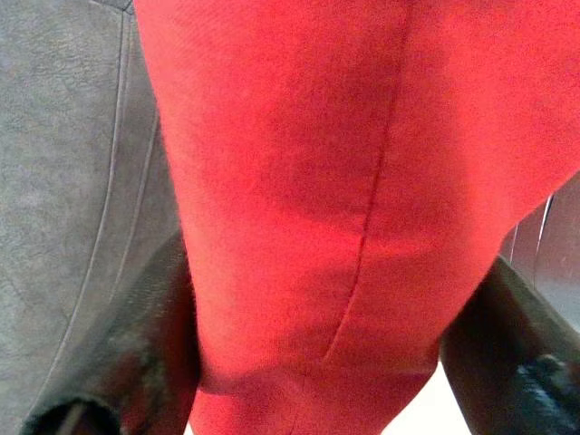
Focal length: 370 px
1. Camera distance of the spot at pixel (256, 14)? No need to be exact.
It's roughly 2in from the lens.
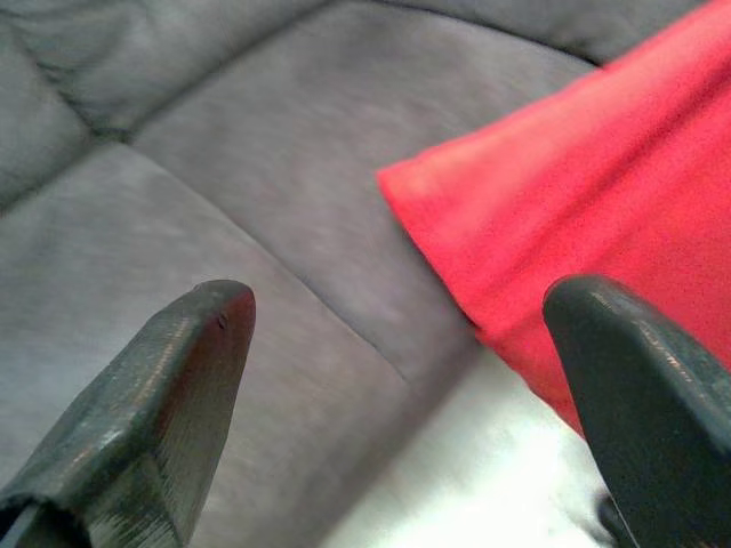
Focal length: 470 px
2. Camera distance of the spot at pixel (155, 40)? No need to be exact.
It's roughly 24in from the lens.
